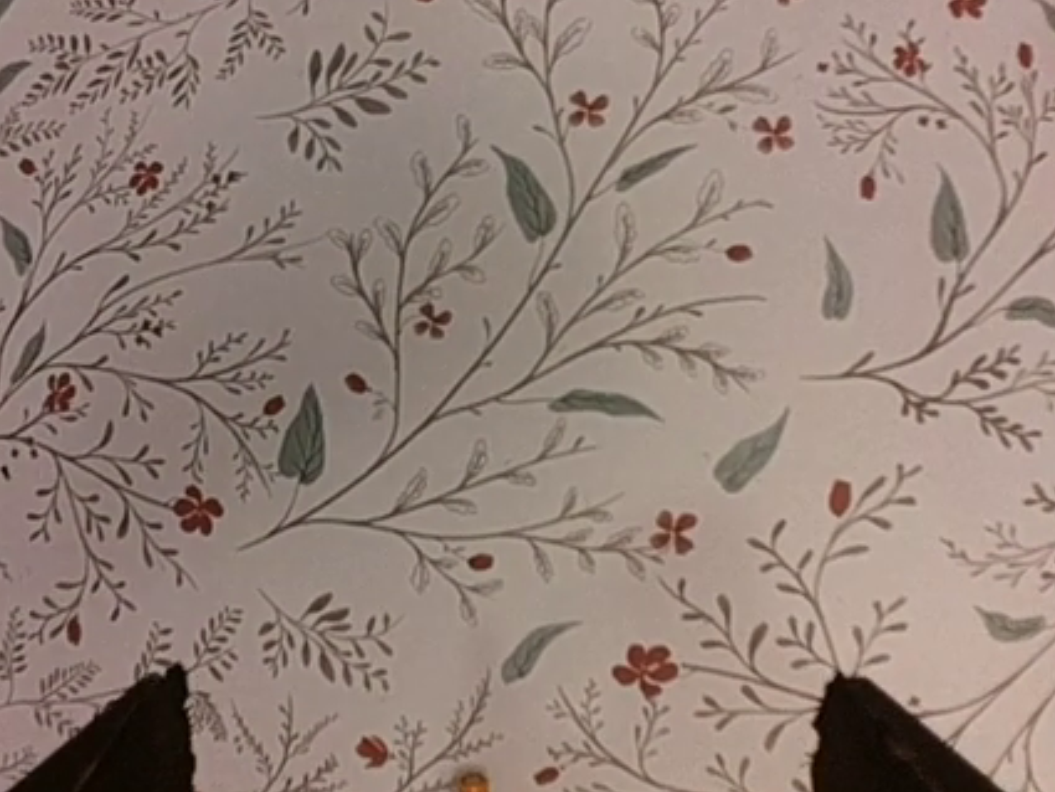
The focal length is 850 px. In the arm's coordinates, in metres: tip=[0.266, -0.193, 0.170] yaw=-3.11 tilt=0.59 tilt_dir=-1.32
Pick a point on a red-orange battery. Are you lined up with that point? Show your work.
Red-orange battery: at (470, 788)
Where the gripper would land: (582, 531)
Gap right in the picture ≈ -0.036 m
Gap up in the picture ≈ -0.090 m
Picture right, in the arm's axes = (cos(yaw), sin(yaw)) = (cos(-3.11), sin(-3.11)) = (-1.000, -0.032)
Picture up, in the arm's axes = (-sin(yaw), cos(yaw)) = (0.032, -1.000)
Move = gap right × picture right + gap up × picture up = -0.036 × (-1.000, -0.032) + (-0.090) × (0.032, -1.000) = (0.033, 0.091) m
New position = tip + move = (0.266, -0.193) + (0.033, 0.091) = (0.299, -0.102) m
Distance to move = √(0.033² + 0.091²) = 0.097 m
Lined up (within 0.02 m)? 0.097 ≥ 0.02, so no
